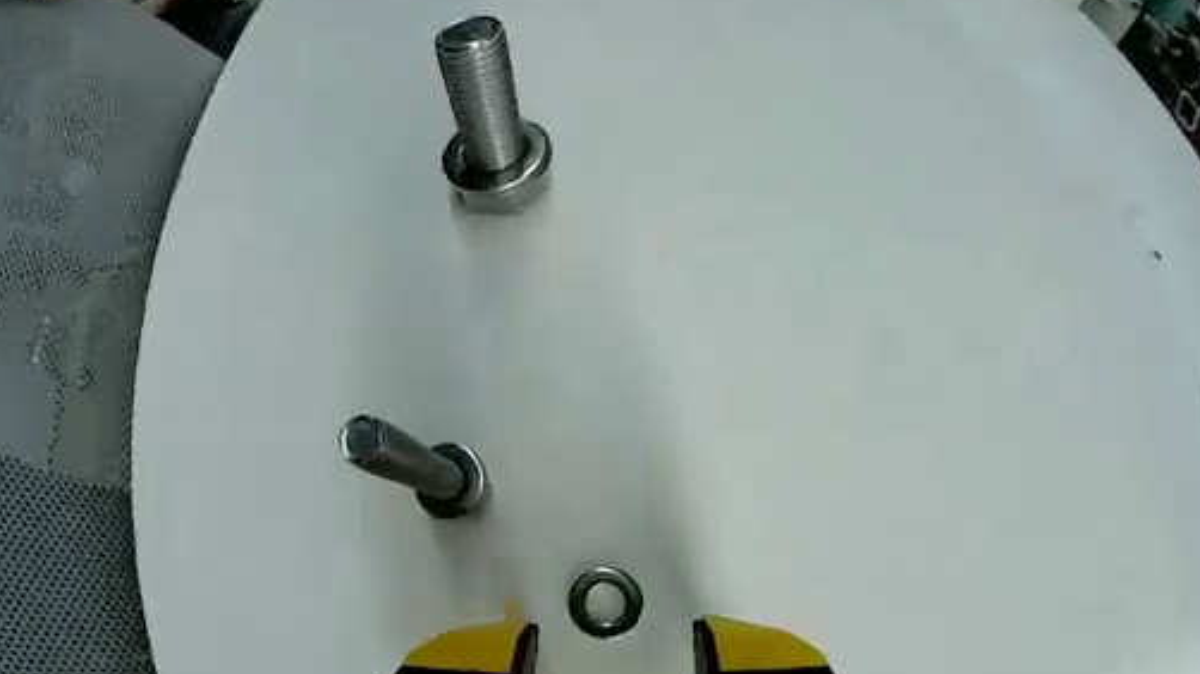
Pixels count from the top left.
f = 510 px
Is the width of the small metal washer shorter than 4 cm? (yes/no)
Yes.
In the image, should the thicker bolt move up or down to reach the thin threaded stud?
Down.
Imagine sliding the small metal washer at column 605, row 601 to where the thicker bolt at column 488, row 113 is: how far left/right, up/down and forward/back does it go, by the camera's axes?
3.3 cm left, 13.6 cm up, 0.3 cm back.
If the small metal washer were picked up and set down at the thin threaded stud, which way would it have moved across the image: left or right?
Left.
